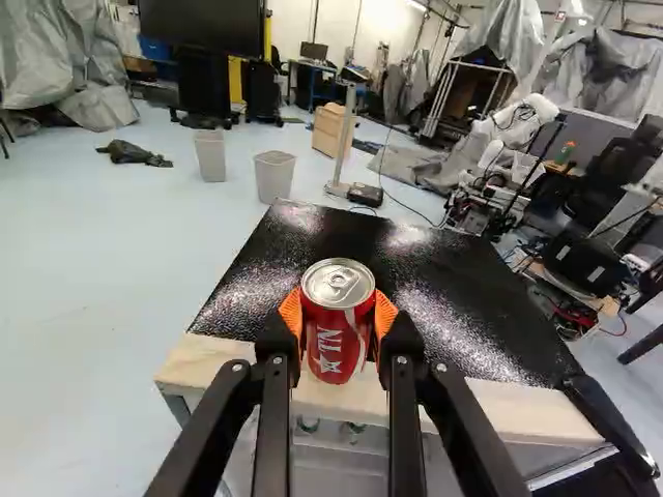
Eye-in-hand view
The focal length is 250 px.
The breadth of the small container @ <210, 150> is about 228 mm.
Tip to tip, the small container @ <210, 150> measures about 428 mm.
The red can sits 195 mm from the camera.
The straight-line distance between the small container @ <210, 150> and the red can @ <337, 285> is 2390 mm.
